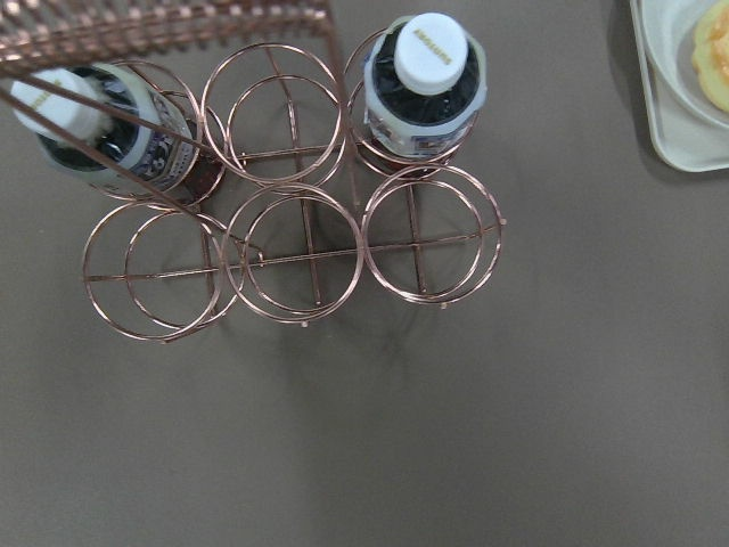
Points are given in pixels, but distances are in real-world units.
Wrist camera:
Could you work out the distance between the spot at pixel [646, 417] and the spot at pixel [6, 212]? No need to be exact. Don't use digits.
Five hundred sixty millimetres
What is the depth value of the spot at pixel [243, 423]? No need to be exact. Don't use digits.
Four hundred forty-one millimetres
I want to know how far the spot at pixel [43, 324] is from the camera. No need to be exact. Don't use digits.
Four hundred forty-one millimetres
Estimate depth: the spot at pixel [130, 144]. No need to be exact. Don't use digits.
Two hundred sixty-two millimetres
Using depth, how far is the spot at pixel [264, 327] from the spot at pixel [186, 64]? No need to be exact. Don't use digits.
Two hundred twenty-eight millimetres
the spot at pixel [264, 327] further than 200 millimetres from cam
Yep
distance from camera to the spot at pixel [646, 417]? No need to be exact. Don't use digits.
Four hundred forty millimetres
